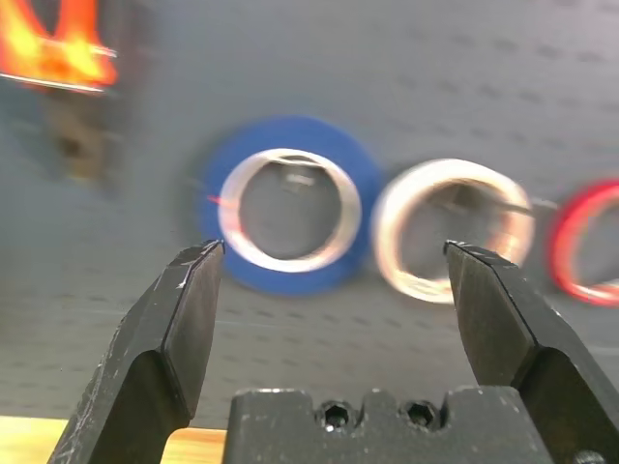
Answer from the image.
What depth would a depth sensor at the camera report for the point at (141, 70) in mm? 220 mm.
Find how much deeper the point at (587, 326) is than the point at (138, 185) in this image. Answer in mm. 46 mm.
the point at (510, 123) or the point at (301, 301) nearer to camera The point at (510, 123).
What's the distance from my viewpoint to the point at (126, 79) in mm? 222 mm.
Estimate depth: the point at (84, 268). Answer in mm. 273 mm.
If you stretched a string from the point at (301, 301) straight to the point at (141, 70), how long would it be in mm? 182 mm.
